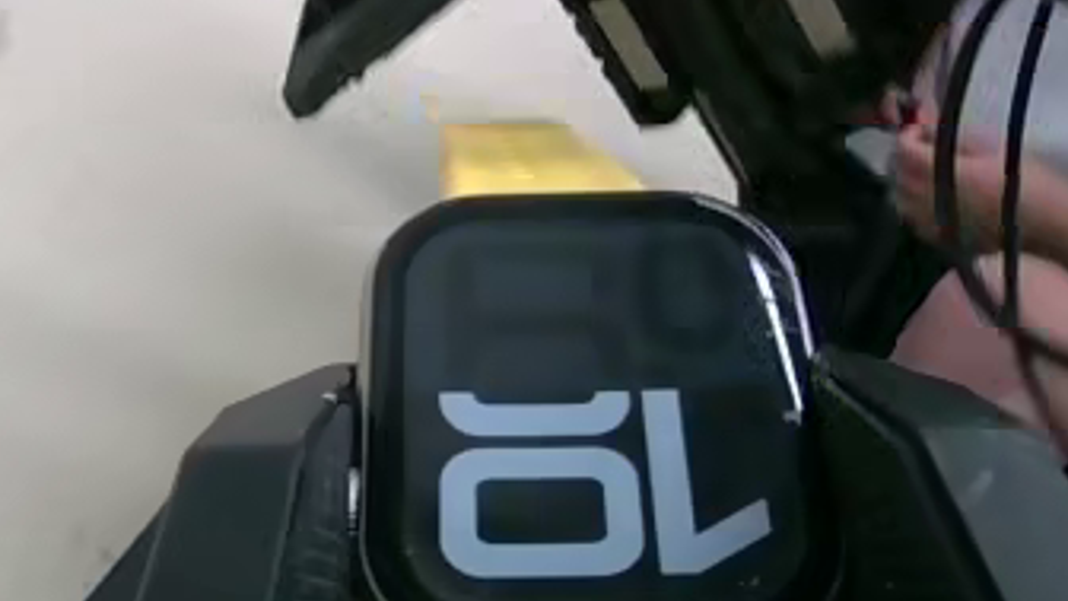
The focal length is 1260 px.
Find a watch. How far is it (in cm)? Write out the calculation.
Position in the image: (599, 548)
Endpoints: (363, 581), (834, 581)
Size in the image = 834 - 363 = 471 px
Real size ≈ 3.2 cm
Distance = focal length · real size / size in the image = 1260 · 3.2 / 471 = 8.6 cm
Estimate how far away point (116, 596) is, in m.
0.070
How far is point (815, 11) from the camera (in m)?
0.206
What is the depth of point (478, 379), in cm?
9.6
